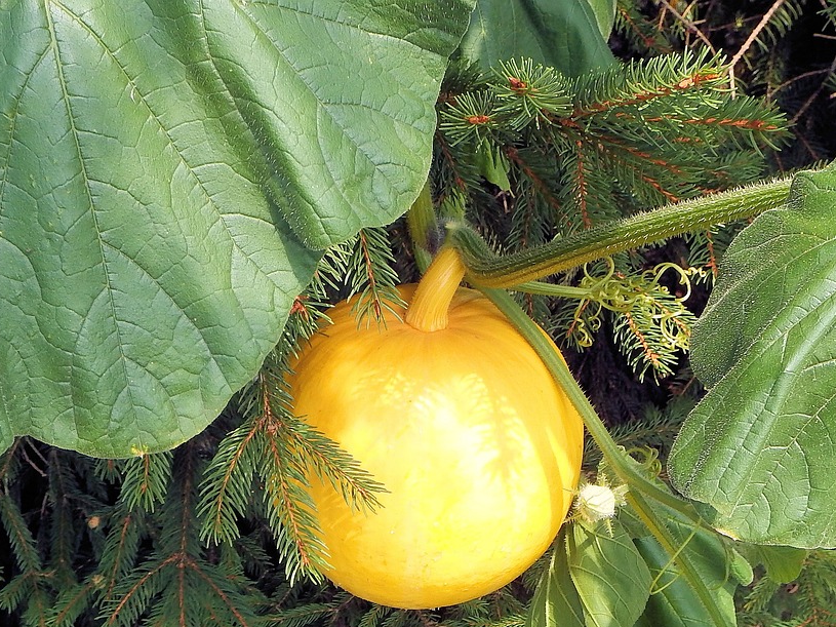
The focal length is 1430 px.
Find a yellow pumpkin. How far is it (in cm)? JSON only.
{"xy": [439, 444], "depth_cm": 81.7}
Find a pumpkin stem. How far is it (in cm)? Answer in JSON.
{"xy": [436, 290], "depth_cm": 85.4}
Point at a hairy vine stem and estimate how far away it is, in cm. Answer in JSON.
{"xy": [613, 235], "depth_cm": 77.5}
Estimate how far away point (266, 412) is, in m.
0.805
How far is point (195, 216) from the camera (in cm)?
67.0
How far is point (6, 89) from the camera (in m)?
0.640
